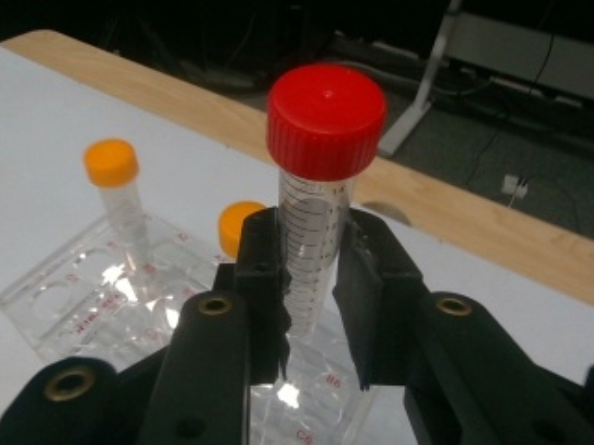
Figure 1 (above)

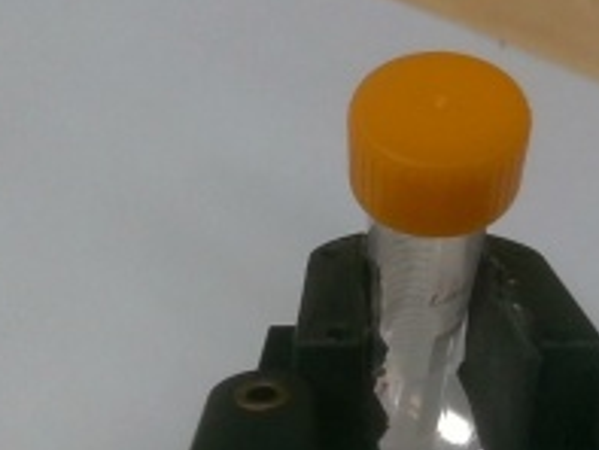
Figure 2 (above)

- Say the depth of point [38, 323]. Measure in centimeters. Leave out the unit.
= 20.8
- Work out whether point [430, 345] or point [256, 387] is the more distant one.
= point [430, 345]
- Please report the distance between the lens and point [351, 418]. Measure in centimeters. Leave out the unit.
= 7.7
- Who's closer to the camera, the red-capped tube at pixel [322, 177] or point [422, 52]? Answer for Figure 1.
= red-capped tube at pixel [322, 177]
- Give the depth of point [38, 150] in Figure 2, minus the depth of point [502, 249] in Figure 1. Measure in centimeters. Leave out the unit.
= -9.0
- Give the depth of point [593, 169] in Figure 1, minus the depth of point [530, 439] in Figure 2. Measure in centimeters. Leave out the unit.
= 143.7
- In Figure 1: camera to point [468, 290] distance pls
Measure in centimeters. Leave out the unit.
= 28.6
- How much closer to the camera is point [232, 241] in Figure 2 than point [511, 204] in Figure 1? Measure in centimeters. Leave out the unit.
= 110.6
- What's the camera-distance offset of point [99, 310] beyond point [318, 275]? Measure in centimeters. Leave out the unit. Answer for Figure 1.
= 7.3
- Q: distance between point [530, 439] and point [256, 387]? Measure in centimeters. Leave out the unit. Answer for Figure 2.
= 3.3
